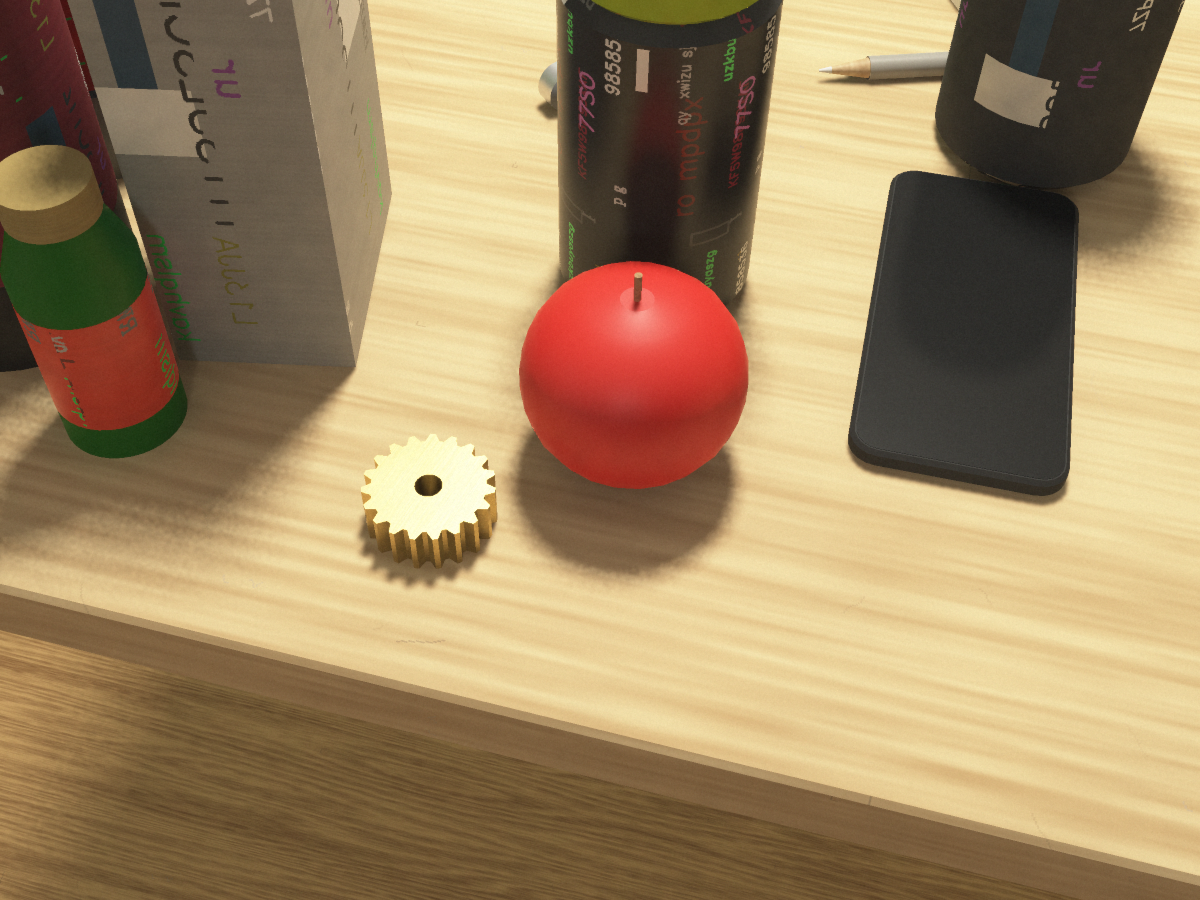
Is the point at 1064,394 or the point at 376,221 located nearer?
the point at 1064,394

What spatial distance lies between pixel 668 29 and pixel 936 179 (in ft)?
0.610

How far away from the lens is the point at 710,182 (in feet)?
1.562

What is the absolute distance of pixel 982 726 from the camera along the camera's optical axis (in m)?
0.427

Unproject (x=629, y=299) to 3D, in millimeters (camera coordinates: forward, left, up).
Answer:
(442, -9, 47)

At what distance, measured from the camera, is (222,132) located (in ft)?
1.432

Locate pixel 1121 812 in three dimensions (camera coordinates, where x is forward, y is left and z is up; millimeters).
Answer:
(410, -150, -104)

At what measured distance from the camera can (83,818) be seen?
3.745ft

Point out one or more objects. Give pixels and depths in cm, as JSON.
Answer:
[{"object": "bottle", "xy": [87, 305], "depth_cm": 43.5}]

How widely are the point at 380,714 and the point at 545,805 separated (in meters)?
0.733

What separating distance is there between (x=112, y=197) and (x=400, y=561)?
0.173 meters

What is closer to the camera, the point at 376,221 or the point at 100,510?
the point at 100,510

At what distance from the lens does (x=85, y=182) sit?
419 millimetres

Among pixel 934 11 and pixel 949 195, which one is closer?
pixel 949 195

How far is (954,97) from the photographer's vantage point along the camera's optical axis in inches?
22.79

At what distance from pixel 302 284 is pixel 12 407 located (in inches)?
4.54

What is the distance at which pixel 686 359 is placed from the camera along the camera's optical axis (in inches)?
17.15

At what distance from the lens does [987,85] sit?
0.557m
